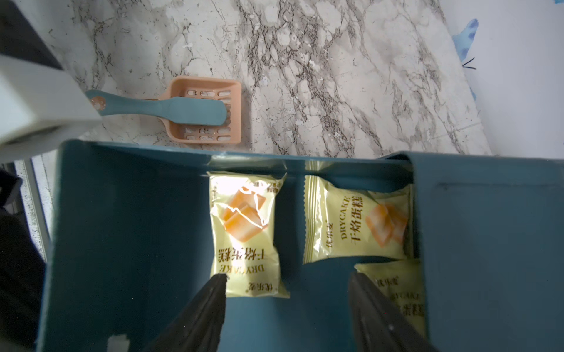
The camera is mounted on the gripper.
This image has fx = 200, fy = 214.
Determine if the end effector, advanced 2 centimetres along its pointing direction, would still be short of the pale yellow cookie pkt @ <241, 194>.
yes

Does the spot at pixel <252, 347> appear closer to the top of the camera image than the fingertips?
no

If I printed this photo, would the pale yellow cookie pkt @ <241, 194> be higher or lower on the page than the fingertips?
higher

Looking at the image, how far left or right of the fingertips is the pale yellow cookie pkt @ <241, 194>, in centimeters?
2.6 centimetres left

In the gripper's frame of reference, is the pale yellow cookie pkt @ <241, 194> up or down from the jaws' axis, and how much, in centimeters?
2.4 centimetres up

